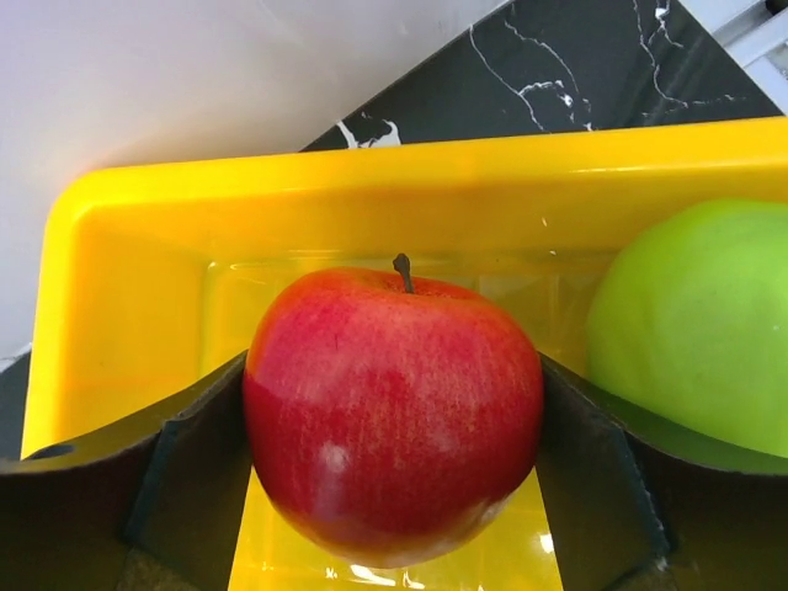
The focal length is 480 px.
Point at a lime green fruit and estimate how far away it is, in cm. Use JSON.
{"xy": [687, 326], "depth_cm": 9.6}
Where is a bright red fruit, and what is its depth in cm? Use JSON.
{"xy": [392, 400], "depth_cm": 8.7}
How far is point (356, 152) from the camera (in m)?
0.123
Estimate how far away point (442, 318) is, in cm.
9.8
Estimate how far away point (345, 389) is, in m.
0.088
